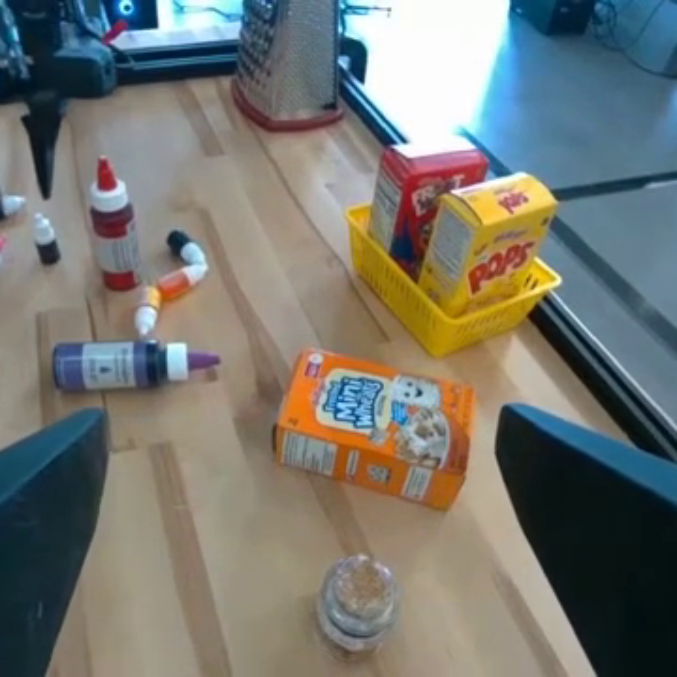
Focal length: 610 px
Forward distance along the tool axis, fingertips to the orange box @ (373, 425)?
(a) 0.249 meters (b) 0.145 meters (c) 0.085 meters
(a) 0.249 meters

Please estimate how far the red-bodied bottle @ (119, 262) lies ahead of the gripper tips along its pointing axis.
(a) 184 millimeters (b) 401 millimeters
(b) 401 millimeters

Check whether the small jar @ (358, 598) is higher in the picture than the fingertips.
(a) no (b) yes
(a) no

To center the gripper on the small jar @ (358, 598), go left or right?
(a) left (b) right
(b) right

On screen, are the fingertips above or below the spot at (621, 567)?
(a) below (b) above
(b) above

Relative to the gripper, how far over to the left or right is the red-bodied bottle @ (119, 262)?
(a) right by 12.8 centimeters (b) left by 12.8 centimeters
(b) left by 12.8 centimeters

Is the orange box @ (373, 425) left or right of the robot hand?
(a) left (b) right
(b) right

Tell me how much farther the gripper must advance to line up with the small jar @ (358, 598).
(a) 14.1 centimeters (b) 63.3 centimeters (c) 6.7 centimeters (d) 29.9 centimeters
(a) 14.1 centimeters

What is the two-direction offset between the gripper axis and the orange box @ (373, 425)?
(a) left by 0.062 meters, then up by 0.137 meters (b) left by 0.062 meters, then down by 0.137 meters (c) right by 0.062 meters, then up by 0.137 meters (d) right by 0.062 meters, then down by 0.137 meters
(d) right by 0.062 meters, then down by 0.137 meters

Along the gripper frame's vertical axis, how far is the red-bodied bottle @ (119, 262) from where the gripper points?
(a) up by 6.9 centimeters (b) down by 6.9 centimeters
(b) down by 6.9 centimeters

